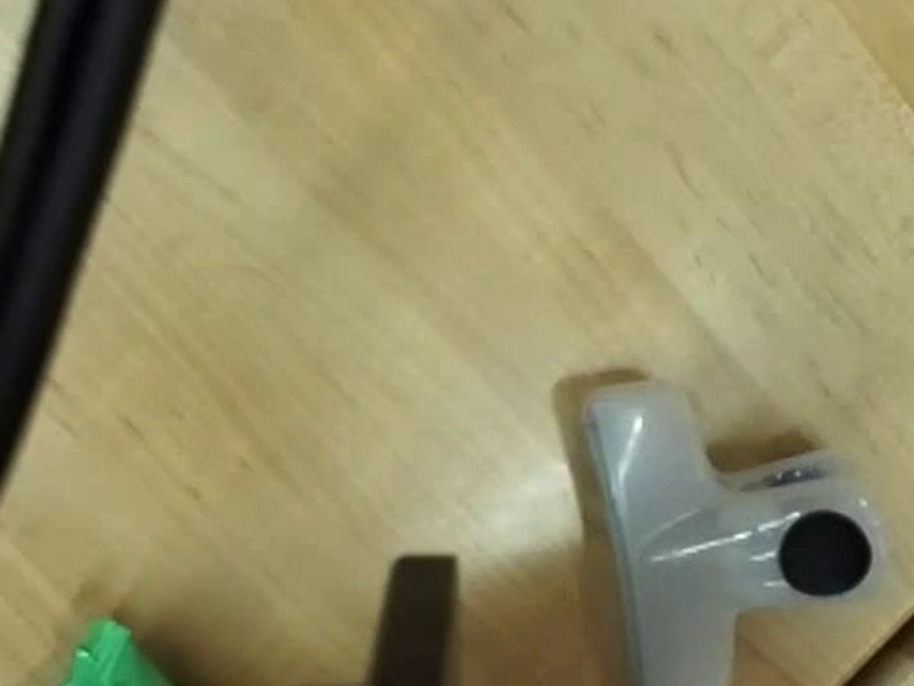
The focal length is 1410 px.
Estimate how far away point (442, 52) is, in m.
0.334
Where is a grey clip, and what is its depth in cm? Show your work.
Location: (742, 540)
Edge pixels: (615, 557), (872, 510)
Size in the image = √((872 − 615)² + (557 − 510)²) = 261 px
Real size ≈ 6.3 cm
Depth = focal length × real size ÷ size in the image = 1410 × 6.3 ÷ 261 = 34.0 cm
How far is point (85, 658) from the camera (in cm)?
31.6
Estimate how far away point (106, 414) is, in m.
0.326
